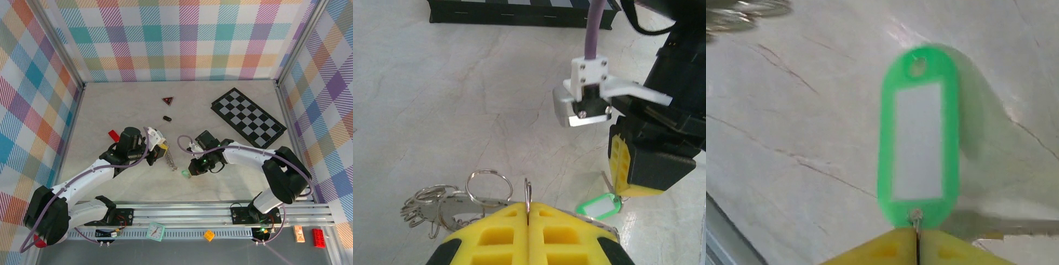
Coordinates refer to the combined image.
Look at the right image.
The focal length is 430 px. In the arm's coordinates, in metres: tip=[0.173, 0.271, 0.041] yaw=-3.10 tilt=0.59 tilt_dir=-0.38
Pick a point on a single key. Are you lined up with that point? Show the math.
Single key: at (919, 137)
Spot straight below the gripper: (978, 194)
Gap right in the picture ≈ -0.011 m
Gap up in the picture ≈ 0.019 m
Picture right, in the arm's axes = (cos(yaw), sin(yaw)) = (cos(-3.10), sin(-3.10)) = (-0.999, -0.042)
Picture up, in the arm's axes = (-sin(yaw), cos(yaw)) = (0.042, -0.999)
Move = gap right × picture right + gap up × picture up = -0.011 × (-0.999, -0.042) + 0.019 × (0.042, -0.999) = (0.012, -0.019) m
Target = tip + move = (0.173, 0.271) + (0.012, -0.019) = (0.185, 0.252) m
Distance to move = √(0.012² + (-0.019)²) = 0.022 m
Lined up (within 0.02 m)? 0.022 ≥ 0.02, so no
